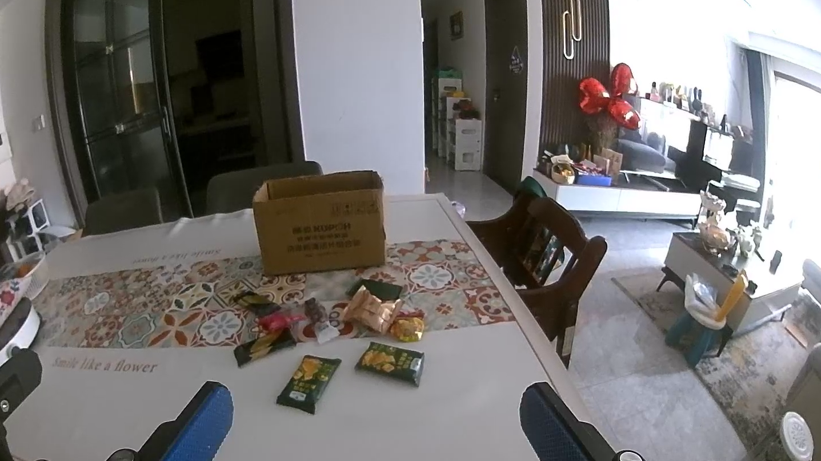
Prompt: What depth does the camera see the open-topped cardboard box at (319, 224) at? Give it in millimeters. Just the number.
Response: 601

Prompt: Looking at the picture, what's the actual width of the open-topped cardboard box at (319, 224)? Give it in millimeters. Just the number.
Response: 228

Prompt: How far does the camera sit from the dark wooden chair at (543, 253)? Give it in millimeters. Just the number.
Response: 793

